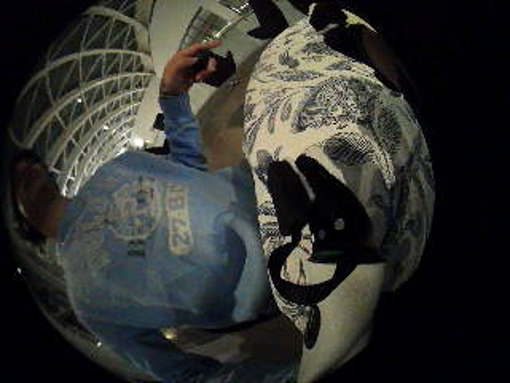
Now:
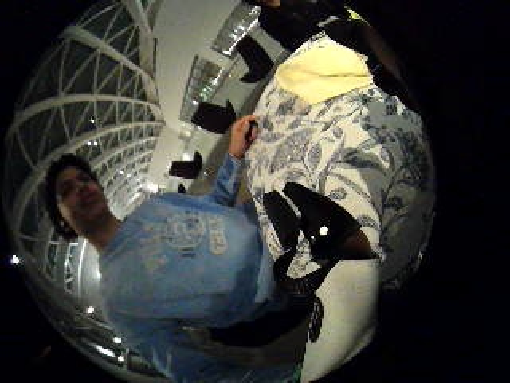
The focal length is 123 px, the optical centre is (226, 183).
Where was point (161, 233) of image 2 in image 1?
[105, 215]
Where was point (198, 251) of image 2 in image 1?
[150, 246]
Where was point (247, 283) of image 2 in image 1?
[225, 298]
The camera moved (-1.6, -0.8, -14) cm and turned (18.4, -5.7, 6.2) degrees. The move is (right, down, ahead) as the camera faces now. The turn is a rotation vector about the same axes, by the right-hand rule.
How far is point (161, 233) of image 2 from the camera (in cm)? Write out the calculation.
Match in image 1: (105, 215)
Lens distortion: too large to triangulate
Estimated depth ≈ 28.6 cm
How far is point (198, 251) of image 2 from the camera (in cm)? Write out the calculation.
Match in image 1: (150, 246)
Lens distortion: too large to triangulate
Estimated depth ≈ 26.2 cm
